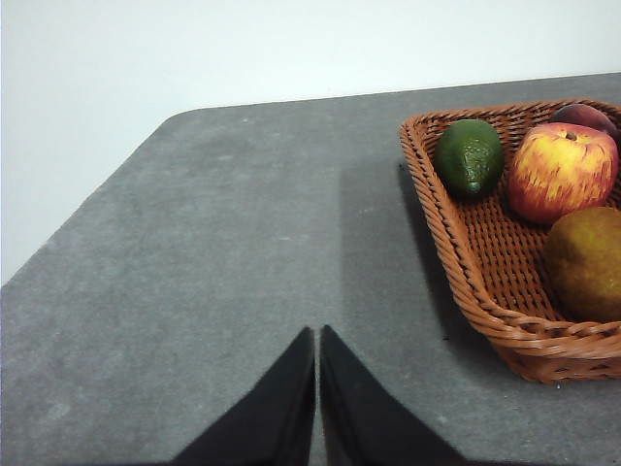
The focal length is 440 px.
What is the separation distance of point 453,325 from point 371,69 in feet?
1.680

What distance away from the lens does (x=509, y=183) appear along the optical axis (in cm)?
32.6

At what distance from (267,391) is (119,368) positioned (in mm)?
221

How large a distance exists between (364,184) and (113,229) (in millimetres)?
245

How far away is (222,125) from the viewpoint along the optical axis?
2.134 feet

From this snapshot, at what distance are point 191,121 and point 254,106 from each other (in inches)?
4.09

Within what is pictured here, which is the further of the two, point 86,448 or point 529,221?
point 529,221

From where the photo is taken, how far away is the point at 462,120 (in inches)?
15.03

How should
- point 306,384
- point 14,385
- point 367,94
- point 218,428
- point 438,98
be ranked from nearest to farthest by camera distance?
point 218,428 < point 306,384 < point 14,385 < point 438,98 < point 367,94

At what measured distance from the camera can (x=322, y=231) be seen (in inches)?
14.91

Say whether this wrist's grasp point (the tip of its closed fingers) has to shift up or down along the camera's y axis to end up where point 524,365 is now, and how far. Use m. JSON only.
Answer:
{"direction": "down", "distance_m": 0.037}

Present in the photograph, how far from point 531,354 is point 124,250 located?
0.324 meters

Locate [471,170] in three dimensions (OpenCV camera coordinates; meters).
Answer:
(0.119, -0.049, 0.345)

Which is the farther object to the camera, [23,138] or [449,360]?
[23,138]

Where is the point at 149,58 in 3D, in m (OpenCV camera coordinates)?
(-0.257, -0.267, 0.677)

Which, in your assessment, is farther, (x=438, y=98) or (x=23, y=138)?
(x=23, y=138)

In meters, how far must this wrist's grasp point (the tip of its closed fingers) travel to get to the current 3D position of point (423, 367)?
0.148

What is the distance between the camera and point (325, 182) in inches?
18.01

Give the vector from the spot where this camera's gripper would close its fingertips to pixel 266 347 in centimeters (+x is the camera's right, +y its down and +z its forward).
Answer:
(-3.3, 4.1, 15.1)

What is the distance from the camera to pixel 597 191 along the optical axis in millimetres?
296

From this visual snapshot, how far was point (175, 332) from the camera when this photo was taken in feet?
0.961

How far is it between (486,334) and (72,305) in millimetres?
287

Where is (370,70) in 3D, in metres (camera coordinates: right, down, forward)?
(0.081, -0.252, 0.683)

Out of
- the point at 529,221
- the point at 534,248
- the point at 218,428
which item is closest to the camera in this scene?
the point at 218,428

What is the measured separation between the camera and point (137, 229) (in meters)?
0.410

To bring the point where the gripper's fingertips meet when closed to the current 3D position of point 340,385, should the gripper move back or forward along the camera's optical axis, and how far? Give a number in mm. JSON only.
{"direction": "back", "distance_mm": 34}

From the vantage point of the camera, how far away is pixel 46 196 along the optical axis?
801 millimetres
